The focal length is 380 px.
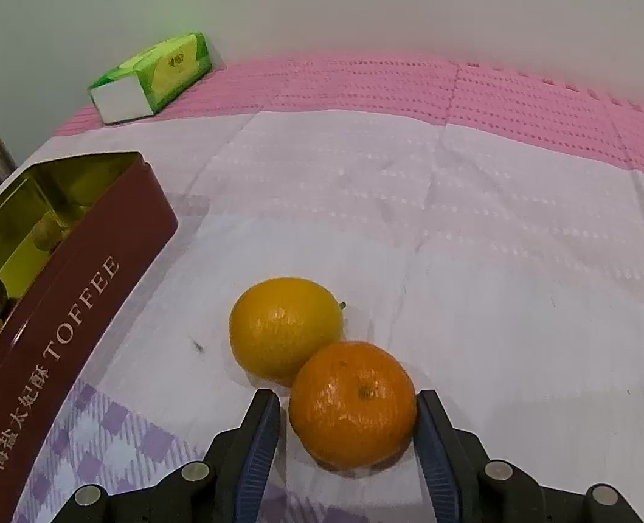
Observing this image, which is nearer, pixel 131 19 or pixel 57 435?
pixel 57 435

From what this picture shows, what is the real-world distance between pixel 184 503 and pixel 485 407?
0.10 m

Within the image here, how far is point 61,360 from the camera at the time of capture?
5.51 inches

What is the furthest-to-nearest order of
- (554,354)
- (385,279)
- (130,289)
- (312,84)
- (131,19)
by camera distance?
(131,19)
(312,84)
(130,289)
(385,279)
(554,354)

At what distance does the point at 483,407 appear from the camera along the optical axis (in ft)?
0.37

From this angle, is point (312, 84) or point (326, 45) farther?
point (326, 45)

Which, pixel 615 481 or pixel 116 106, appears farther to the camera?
pixel 116 106

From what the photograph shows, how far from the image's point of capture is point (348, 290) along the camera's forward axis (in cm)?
15.7

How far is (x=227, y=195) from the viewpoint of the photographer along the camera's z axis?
0.22 metres

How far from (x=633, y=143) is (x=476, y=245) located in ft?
0.67

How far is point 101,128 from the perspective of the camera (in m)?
0.39

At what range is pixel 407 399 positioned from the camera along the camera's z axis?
0.10 meters

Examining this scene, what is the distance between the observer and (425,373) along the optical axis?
12.6 centimetres

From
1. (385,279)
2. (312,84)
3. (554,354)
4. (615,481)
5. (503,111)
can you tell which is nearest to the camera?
(615,481)

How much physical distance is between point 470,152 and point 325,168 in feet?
0.30

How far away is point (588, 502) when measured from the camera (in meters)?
0.05

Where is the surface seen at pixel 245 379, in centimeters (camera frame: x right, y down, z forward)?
(-3.0, 4.4, 13.6)

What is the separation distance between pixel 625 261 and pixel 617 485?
111mm

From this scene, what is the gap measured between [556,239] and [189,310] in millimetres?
178

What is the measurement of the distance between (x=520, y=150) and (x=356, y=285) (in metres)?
0.15

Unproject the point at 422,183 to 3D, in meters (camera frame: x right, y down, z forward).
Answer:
(0.055, -0.044, 0.199)

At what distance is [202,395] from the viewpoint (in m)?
0.13

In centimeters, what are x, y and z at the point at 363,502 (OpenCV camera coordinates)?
(1.2, 7.5, 9.9)
